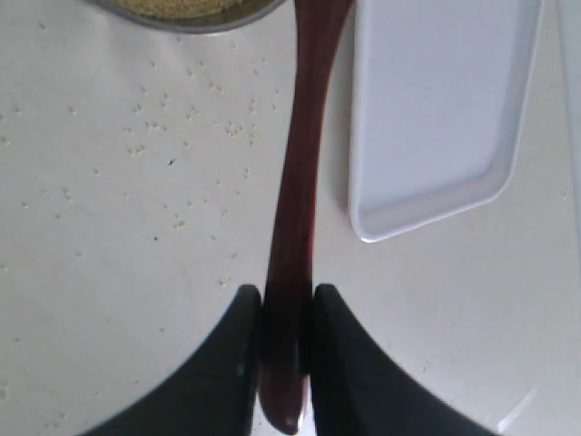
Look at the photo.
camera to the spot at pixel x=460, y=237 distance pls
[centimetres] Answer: Around 42.5 cm
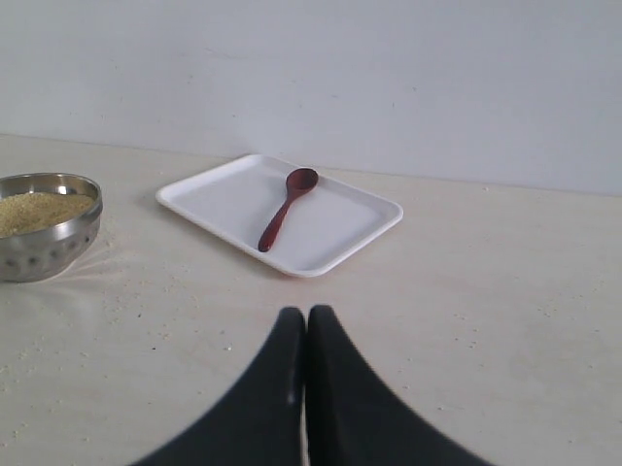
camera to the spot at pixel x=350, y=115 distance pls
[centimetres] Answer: Around 64.4 cm
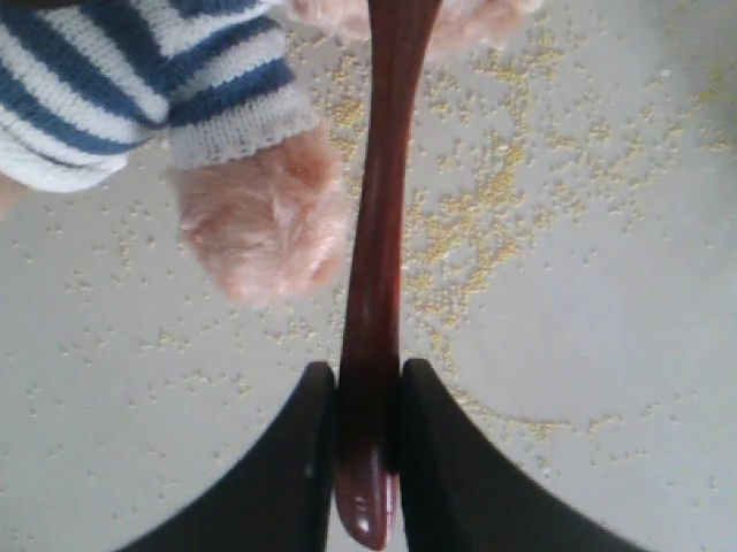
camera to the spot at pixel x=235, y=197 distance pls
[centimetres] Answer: Around 15.4 cm
